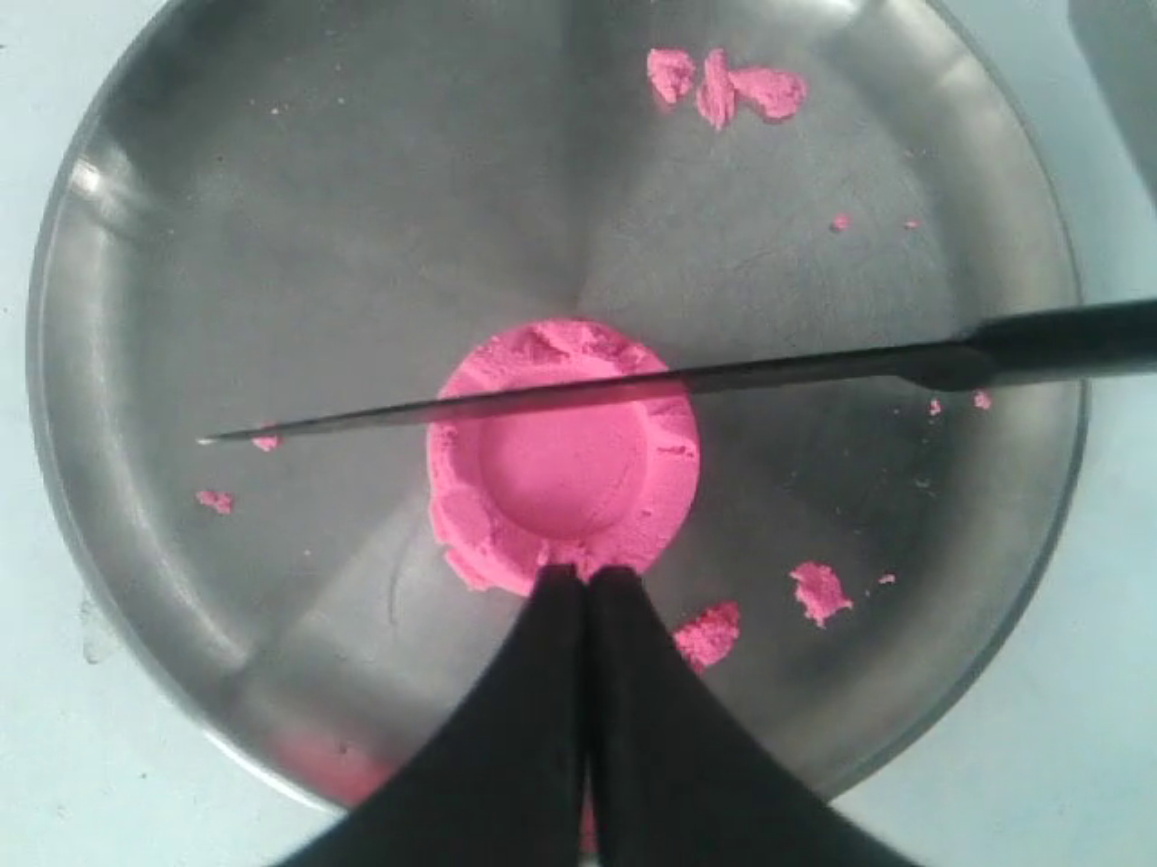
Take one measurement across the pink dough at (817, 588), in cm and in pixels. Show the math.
Physical span ≈ 1.4 cm
Opposite edges: (803, 564), (832, 614)
Span in the image = √((832 - 803)² + (614 - 564)²) = 58 px
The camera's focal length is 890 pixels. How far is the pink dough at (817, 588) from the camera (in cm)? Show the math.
Distance from the camera = focal length · physical span / span in the image = 890 · 1.4 / 58 = 21.5 cm
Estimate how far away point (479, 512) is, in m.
0.19
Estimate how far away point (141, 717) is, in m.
0.21
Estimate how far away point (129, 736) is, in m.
0.21
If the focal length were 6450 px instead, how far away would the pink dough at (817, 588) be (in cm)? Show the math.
Distance from the camera = focal length · physical span / span in the image = 6450 · 1.4 / 58 = 155.7 cm
